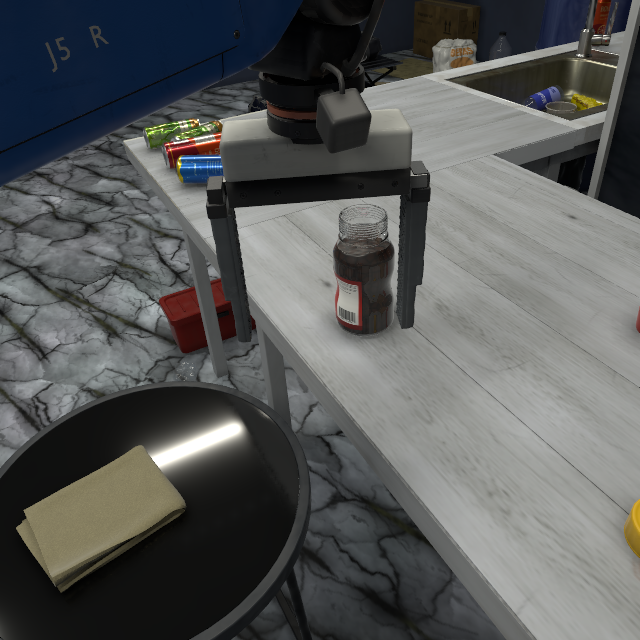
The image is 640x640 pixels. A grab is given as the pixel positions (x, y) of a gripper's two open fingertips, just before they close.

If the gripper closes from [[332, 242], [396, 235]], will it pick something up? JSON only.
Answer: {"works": true}

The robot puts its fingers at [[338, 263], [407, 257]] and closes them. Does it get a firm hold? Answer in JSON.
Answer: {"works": false, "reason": "misses"}

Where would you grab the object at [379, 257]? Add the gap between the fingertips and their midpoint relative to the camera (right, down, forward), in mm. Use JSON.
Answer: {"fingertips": [[330, 240], [397, 238]], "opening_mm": 83, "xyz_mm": [55, -100, 733]}

